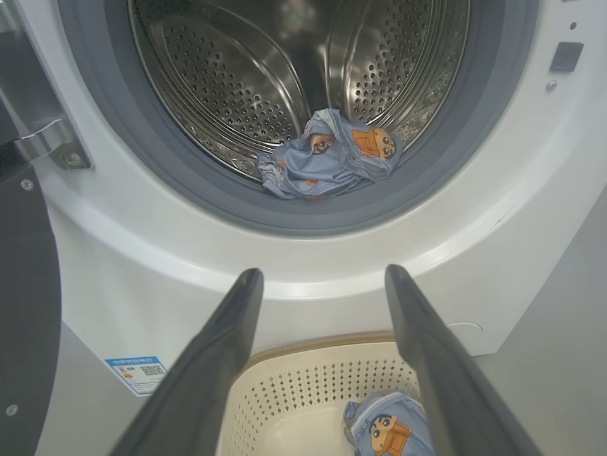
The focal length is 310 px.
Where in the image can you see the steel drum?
[265, 72]

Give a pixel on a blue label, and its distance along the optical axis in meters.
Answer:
(140, 373), 0.422 meters

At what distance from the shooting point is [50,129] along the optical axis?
217 millimetres

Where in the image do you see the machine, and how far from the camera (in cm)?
(324, 272), 34.1 cm

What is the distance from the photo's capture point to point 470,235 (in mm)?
305

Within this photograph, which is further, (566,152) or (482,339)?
(482,339)

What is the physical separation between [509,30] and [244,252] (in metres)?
0.290

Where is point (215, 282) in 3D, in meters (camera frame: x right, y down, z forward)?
(-0.090, 0.057, 0.324)

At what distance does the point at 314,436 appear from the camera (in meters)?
0.428

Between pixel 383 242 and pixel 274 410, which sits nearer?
pixel 383 242

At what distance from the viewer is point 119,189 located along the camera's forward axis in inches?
10.40

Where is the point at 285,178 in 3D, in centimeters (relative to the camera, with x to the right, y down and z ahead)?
(-1.8, -5.1, 32.1)

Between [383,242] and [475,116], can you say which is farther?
[383,242]

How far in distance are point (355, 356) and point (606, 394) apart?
0.403 meters

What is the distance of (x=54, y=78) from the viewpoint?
0.686ft

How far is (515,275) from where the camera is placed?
342 millimetres

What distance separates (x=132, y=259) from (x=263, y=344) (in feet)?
0.621

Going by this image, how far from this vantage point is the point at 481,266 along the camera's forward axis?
32.8 centimetres

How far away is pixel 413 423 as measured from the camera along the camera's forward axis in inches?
13.59

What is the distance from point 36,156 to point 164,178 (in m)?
0.081
